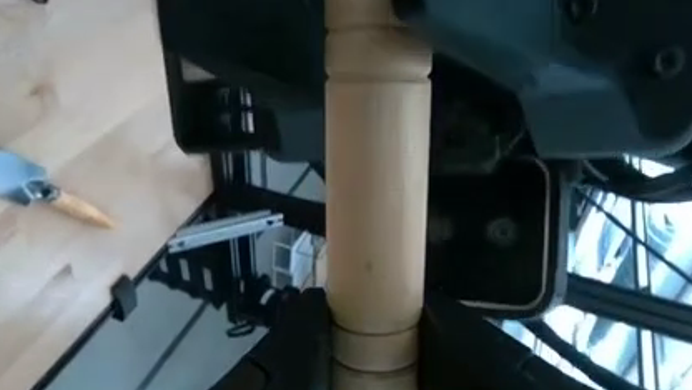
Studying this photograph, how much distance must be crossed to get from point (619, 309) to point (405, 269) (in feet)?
2.00

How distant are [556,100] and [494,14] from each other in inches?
1.42

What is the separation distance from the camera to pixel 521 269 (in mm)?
160

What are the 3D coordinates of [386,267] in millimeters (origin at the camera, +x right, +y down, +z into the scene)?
(7, 12, 89)

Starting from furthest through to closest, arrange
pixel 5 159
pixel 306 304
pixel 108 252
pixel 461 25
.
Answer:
1. pixel 108 252
2. pixel 5 159
3. pixel 306 304
4. pixel 461 25

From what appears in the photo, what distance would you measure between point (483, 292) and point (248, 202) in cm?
57.6

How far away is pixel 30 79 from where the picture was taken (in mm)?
395

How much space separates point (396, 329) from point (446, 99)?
0.231ft

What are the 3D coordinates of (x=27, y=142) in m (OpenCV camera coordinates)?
(-0.250, -0.041, 0.408)

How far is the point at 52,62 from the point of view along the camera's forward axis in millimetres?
410

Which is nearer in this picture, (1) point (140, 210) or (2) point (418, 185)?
(2) point (418, 185)

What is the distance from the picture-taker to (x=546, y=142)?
118mm

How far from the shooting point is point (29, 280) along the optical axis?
0.44 meters

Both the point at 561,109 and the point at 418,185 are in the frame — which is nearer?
the point at 418,185

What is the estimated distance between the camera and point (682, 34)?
10.4 cm

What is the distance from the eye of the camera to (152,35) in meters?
0.52

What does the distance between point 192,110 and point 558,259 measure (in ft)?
0.40

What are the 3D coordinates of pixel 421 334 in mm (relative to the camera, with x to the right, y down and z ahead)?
(13, 24, 92)

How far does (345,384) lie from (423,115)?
1.88 inches

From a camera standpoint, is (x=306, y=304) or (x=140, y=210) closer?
(x=306, y=304)

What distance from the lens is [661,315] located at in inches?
23.71

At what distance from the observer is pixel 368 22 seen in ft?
0.27

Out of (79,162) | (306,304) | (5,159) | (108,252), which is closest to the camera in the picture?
(306,304)
